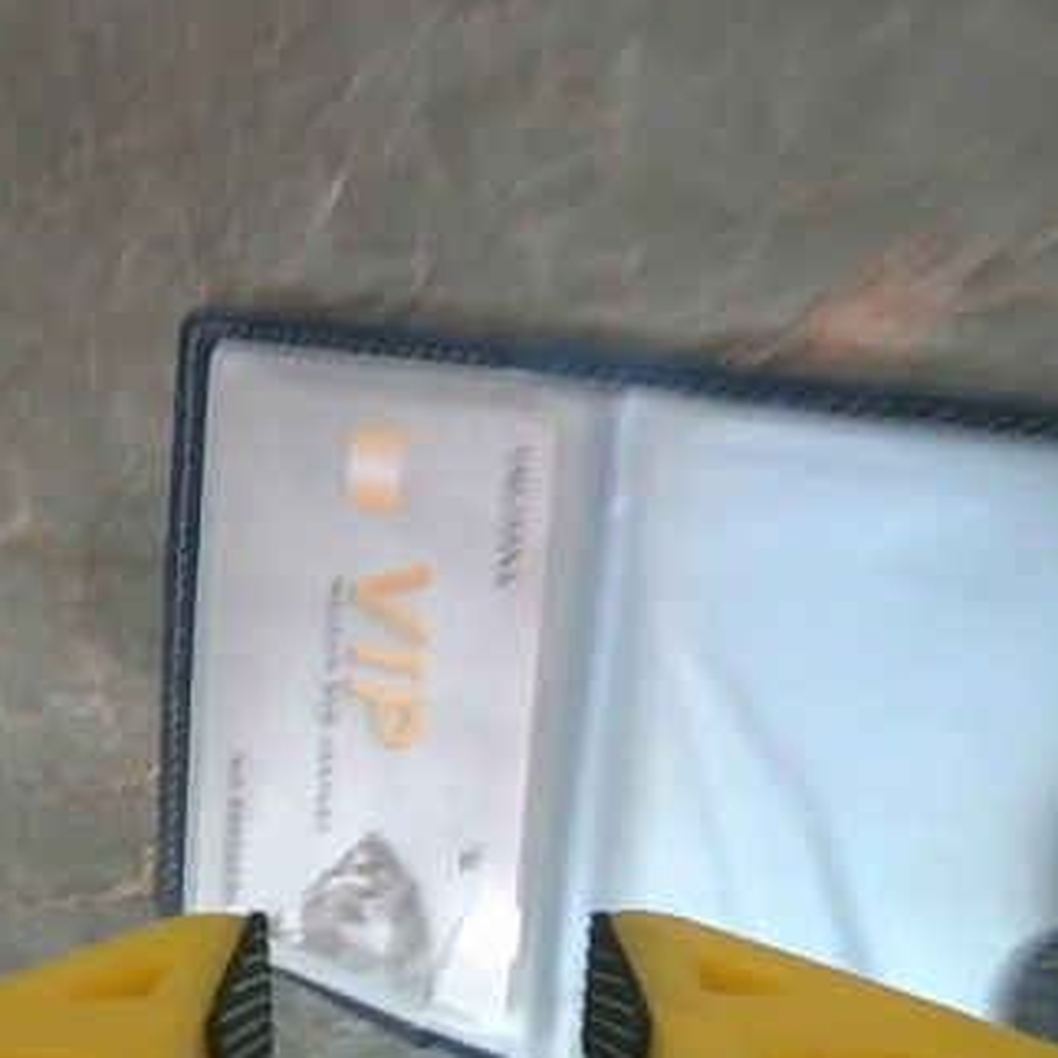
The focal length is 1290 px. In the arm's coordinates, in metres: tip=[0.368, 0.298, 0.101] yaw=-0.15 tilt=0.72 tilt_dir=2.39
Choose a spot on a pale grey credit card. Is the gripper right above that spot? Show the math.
Pale grey credit card: pixel (369, 609)
Spot straight below the gripper: (776, 752)
Gap right in the picture ≈ -0.059 m
Gap up in the picture ≈ 0.011 m
Picture right, in the arm's axes = (cos(yaw), sin(yaw)) = (cos(-0.15), sin(-0.15)) = (0.989, -0.149)
Picture up, in the arm's axes = (-sin(yaw), cos(yaw)) = (0.149, 0.989)
Move = gap right · picture right + gap up · picture up = -0.059 · (0.989, -0.149) + 0.011 · (0.149, 0.989) = (-0.057, 0.020) m
Goal = tip + move = (0.368, 0.298) + (-0.057, 0.020) = (0.311, 0.318) m
Distance to move = √((-0.057)² + 0.020²) = 0.060 m
Lined up (within 0.02 m)? 0.060 ≥ 0.02, so no
